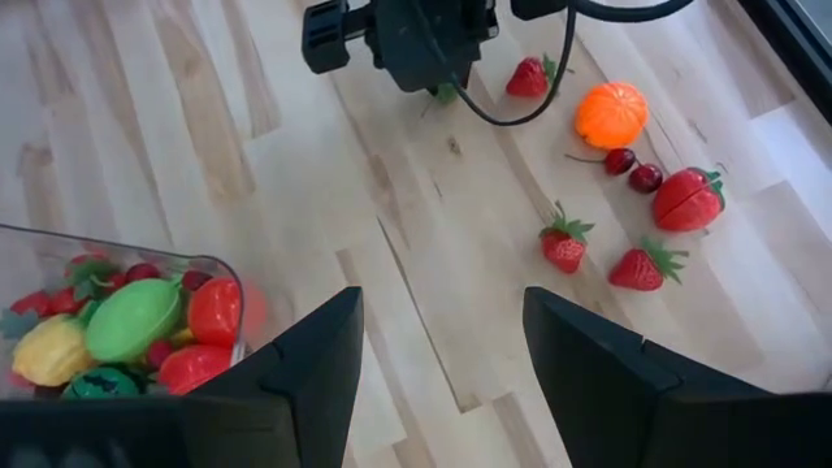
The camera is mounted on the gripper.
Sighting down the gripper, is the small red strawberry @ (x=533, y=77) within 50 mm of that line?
nope

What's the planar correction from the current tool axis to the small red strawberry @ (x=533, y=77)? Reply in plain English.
The sideways and vertical offset from the gripper's axis to the small red strawberry @ (x=533, y=77) is 86 mm to the right and 52 mm up.

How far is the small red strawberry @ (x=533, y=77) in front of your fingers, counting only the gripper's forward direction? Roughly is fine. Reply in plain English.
The gripper's remaining advance to be level with the small red strawberry @ (x=533, y=77) is 267 mm.

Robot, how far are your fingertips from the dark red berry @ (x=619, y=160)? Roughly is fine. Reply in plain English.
The separation between the fingertips and the dark red berry @ (x=619, y=160) measures 279 mm.

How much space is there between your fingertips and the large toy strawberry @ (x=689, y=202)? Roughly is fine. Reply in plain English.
Straight-line range from the fingertips to the large toy strawberry @ (x=689, y=202): 269 mm.

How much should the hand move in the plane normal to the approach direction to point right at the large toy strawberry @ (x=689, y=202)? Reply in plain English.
To line the gripper up with the large toy strawberry @ (x=689, y=202) in its own frame, it should move 186 mm to the right and 30 mm down.

